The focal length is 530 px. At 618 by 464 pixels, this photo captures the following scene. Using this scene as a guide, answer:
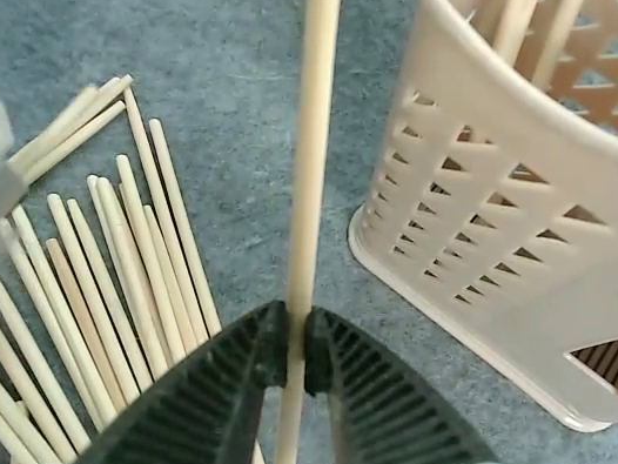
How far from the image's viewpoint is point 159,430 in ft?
0.287

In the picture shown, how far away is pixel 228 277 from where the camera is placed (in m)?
0.242

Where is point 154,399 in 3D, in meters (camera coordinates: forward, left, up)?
(0.094, 0.027, -0.029)

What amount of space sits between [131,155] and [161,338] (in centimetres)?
9.1

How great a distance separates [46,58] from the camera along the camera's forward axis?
277 millimetres

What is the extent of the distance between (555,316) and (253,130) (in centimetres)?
16.8

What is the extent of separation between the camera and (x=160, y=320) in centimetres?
23.0

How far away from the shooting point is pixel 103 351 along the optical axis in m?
0.224

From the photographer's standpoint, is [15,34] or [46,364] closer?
[46,364]

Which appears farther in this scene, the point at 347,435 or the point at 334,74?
the point at 334,74

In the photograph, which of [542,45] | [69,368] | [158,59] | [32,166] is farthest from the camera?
[158,59]

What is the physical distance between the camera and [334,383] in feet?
0.338

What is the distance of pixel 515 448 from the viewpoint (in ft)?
0.725

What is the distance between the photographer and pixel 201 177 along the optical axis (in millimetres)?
259

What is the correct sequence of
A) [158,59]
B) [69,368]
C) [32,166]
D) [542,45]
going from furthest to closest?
1. [158,59]
2. [32,166]
3. [69,368]
4. [542,45]

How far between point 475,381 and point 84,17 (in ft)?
0.886

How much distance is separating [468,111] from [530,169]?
0.020 metres

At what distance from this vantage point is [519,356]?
0.213m

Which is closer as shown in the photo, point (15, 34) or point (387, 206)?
point (387, 206)

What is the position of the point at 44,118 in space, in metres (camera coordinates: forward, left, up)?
(0.264, 0.129, 0.056)

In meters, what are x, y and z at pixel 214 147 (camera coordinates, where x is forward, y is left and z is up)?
(0.265, 0.047, 0.042)

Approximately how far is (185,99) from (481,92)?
0.640 ft

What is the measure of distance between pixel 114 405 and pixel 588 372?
179mm
